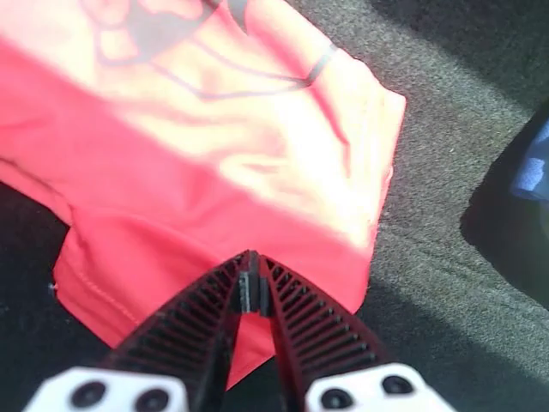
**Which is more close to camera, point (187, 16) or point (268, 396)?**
point (187, 16)

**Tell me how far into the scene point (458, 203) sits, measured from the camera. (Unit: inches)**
8.4in

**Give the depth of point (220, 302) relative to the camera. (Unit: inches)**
4.2in

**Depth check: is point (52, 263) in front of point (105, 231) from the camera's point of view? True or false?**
false

